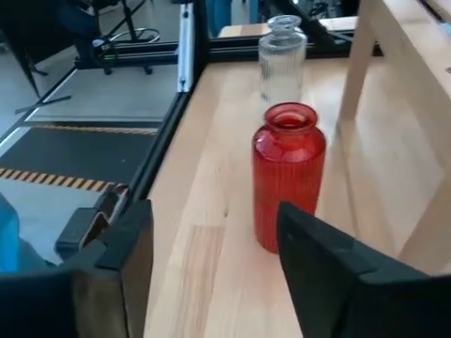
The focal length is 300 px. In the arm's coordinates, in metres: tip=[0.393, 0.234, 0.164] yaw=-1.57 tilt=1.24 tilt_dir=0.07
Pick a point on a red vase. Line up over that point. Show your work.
Red vase: at (287, 175)
Going straight down, the gripper lands: below the picture
Offset right in the picture: about 0.044 m
Offset up in the picture: about 0.086 m
Picture right, in the arm's axes = (cos(yaw), sin(yaw)) = (cos(-1.57), sin(-1.57)) = (0.001, -1.000)
Picture up, in the arm's axes = (-sin(yaw), cos(yaw)) = (1.000, 0.001)
Move = offset right * picture right + offset up * picture up = 0.044 * (0.001, -1.000) + 0.086 * (1.000, 0.001) = (0.086, -0.044) m
Target = tip + move = (0.393, 0.234) + (0.086, -0.044) = (0.479, 0.190) m
Distance to move = sqrt(0.086^2 + (-0.044)^2) = 0.097 m
Lined up to begin with (within 0.02 m)? 0.097 >= 0.02, so no
